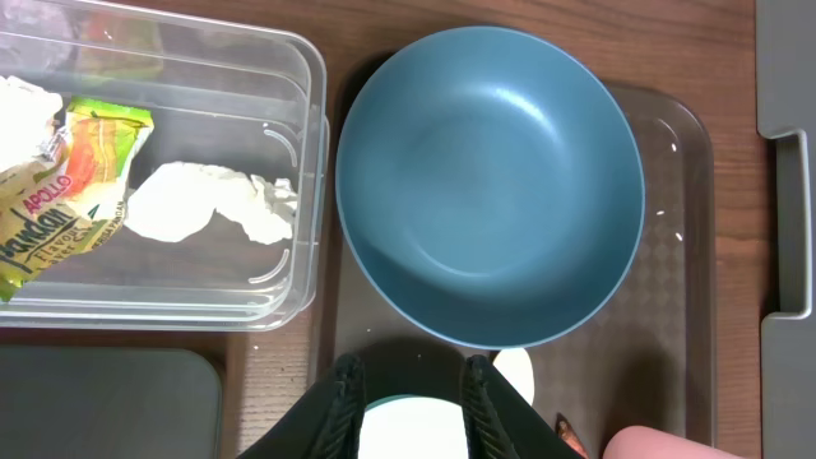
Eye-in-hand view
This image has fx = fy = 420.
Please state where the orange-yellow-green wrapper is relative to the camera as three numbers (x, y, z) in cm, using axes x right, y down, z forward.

(-18.9, -2.2, 22.0)

